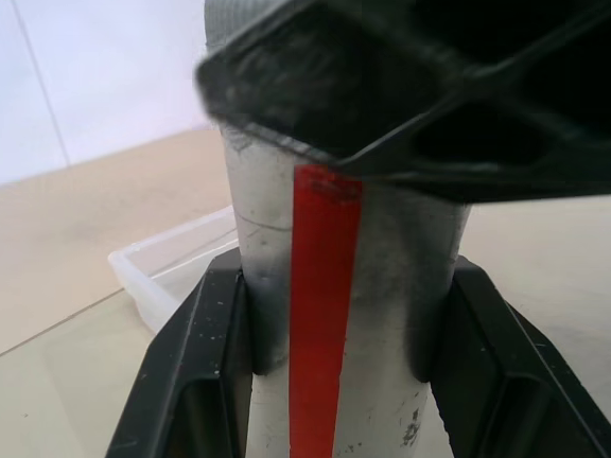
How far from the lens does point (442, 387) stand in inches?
3.16

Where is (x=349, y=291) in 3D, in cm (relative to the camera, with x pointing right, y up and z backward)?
(0.7, -1.0, -6.6)

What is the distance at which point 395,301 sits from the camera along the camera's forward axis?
2.70 inches

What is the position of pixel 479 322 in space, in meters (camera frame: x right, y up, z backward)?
(0.029, -0.015, -0.069)

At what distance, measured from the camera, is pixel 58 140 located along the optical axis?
60.4cm

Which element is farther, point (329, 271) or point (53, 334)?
point (53, 334)

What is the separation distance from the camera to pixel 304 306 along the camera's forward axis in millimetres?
69

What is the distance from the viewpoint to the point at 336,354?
0.073m

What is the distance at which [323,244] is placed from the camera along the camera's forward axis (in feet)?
0.205

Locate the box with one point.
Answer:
(172, 269)

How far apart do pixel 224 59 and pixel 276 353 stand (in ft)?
0.173

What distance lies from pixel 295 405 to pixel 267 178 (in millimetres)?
45

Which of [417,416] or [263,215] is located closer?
[263,215]

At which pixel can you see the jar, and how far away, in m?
[341, 296], 0.067 m

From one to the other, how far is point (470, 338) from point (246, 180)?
0.148ft

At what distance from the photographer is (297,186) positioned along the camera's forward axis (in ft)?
0.197

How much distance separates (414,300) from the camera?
2.76 inches

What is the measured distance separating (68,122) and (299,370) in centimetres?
66.7
